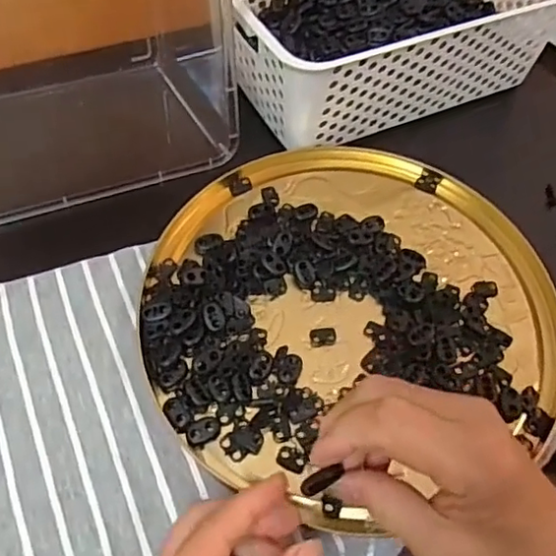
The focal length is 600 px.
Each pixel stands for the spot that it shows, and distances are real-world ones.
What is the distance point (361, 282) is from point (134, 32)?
12.97 inches

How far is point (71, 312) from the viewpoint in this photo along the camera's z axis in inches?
16.93

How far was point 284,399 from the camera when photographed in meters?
0.40

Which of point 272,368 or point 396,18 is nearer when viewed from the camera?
point 272,368

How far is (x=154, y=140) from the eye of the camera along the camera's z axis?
575 mm

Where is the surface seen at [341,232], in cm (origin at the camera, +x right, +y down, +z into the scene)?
(5.0, -3.5, 46.8)

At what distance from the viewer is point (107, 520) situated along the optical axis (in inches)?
14.19

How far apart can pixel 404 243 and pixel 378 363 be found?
4.31 inches

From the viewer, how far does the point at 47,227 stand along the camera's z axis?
1.715ft

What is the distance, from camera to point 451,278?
461 millimetres

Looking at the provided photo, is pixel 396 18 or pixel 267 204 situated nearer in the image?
pixel 267 204

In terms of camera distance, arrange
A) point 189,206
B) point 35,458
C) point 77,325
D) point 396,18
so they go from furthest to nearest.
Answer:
1. point 396,18
2. point 189,206
3. point 77,325
4. point 35,458

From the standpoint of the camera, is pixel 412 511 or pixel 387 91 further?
pixel 387 91

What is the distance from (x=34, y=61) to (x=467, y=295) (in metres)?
0.45

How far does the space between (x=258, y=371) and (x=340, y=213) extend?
0.15m

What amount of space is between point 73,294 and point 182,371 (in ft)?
0.34

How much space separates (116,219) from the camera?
54.7 cm

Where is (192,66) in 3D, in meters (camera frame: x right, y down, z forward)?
(-0.079, -0.195, 0.546)

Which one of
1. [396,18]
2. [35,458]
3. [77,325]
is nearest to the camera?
[35,458]

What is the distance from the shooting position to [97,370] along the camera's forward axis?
40.8cm

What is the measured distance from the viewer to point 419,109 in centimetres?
54.3

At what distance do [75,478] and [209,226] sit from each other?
0.20m

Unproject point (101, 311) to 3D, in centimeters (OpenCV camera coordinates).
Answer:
(-12.5, 2.3, 43.2)
